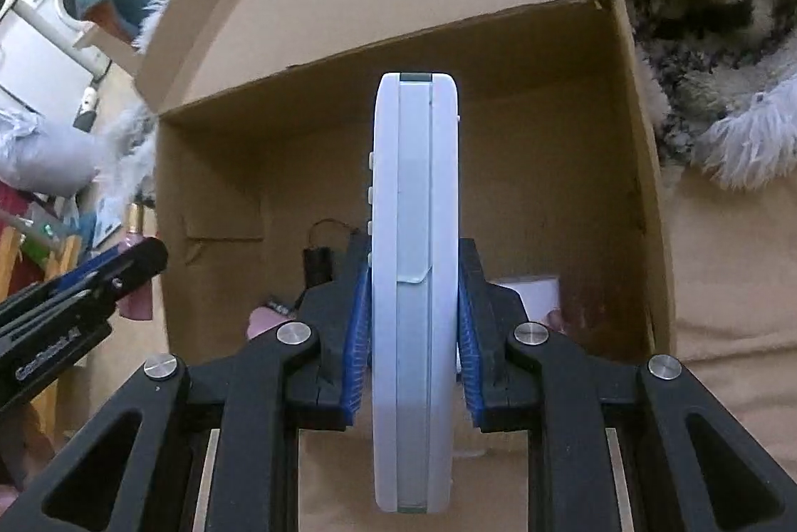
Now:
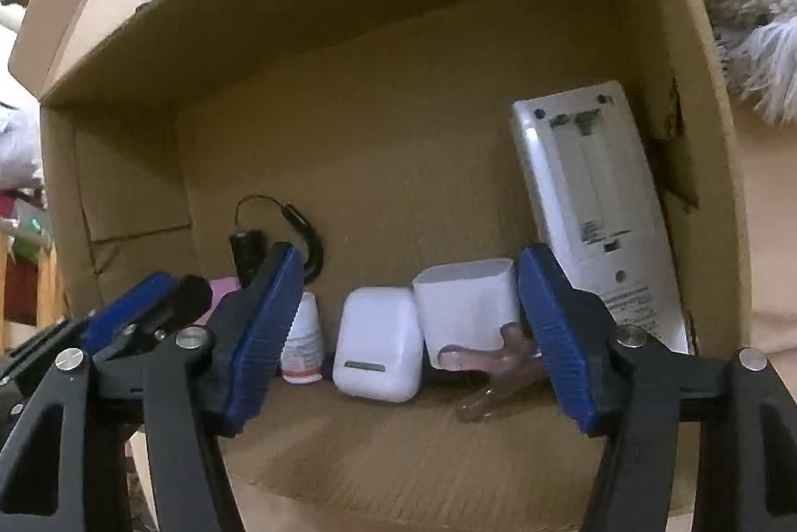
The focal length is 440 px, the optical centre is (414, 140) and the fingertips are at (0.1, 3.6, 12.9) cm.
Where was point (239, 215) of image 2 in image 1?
[313, 233]
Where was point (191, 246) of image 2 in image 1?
[260, 255]
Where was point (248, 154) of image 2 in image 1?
[326, 187]
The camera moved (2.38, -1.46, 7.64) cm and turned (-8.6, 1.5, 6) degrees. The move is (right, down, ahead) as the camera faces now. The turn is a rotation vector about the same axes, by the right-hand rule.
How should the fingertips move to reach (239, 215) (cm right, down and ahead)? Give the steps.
Same point in image 1: (313, 233)
Lens distortion: too large to triangulate
Depth by eye ≈ 24.7 cm
Right of the camera ≈ -10.5 cm
Down from the camera ≈ 4.5 cm
Offset = (right, down, depth) − fingertips = (-10.5, 4.5, 24.7) − (0.1, 3.6, 12.9) = (-10.6, 0.9, 11.8) cm
Between the fingers? no
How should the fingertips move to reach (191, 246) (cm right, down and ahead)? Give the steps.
Same point in image 1: (260, 255)
Lens distortion: too large to triangulate
Depth by eye ≈ 26.0 cm
Right of the camera ≈ -14.9 cm
Down from the camera ≈ 7.0 cm
Offset = (right, down, depth) − fingertips = (-14.9, 7.0, 26.0) − (0.1, 3.6, 12.9) = (-15.0, 3.4, 13.1) cm
Between the fingers? no
